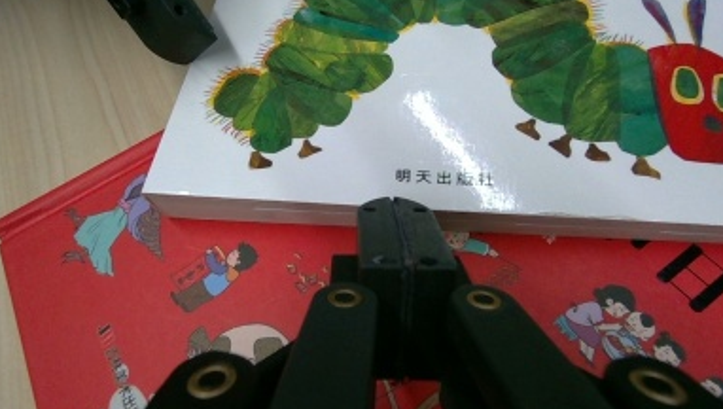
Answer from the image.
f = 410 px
What is the depth value of the surface at column 549, row 144? Give it in inches. Return JSON.
=> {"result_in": 4.4}
what depth is the surface at column 566, row 99 at
Give it in inches. Return JSON.
=> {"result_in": 4.6}
Does the surface at column 220, row 235 lie farther from the camera than the surface at column 146, row 125? Return JSON.
=> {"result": false}
